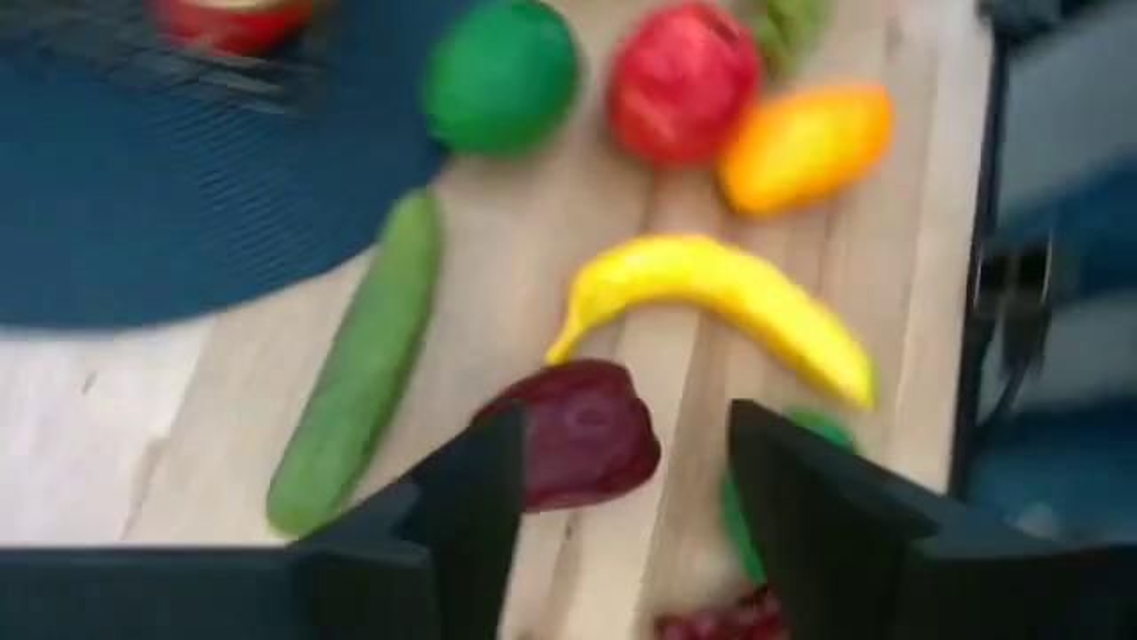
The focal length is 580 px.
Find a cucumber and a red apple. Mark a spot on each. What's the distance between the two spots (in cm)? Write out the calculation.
Cucumber: pixel (352, 400), depth ≈ 24.3 cm
Red apple: pixel (238, 27), depth ≈ 24.8 cm
Gap across the image ≈ 17.0 cm
Depth gap = 24.8 - 24.3 = 0.5 cm
Distance = sqrt(gap across the image^2 + depth gap^2) = sqrt(17.0^2 + 0.5^2) = 17.0 cm
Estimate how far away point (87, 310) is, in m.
0.247
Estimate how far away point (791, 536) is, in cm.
8.0
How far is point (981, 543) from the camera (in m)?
0.056
